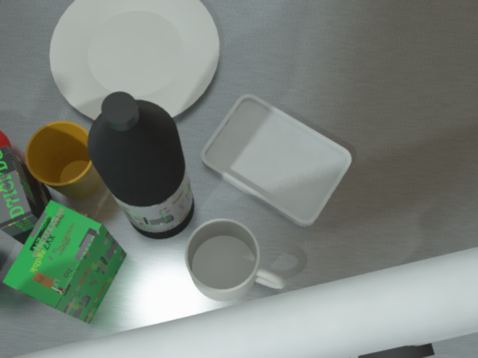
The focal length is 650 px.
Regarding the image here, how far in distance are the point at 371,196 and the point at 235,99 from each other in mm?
225

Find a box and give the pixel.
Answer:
[19,197]

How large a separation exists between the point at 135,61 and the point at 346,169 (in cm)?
32.7

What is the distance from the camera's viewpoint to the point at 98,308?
2.648 feet

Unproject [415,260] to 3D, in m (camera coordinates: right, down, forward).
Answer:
(0.223, 0.103, 0.826)

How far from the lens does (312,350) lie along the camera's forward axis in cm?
43.5

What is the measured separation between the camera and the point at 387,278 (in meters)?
0.436

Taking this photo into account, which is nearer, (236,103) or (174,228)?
(174,228)

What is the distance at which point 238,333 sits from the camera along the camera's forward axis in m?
0.444

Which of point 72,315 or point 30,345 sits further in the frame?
point 30,345

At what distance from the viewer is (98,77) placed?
2.953ft

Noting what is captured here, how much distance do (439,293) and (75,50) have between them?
654 millimetres

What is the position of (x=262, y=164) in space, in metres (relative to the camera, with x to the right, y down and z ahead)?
(0.031, -0.019, 0.862)

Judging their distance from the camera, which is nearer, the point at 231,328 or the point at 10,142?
the point at 231,328

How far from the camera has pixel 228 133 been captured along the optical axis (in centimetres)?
87.6

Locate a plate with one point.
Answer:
(134, 52)

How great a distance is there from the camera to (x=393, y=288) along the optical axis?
1.408ft

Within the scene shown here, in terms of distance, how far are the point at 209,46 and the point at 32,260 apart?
39.6 centimetres

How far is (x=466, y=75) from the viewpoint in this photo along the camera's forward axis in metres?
0.906
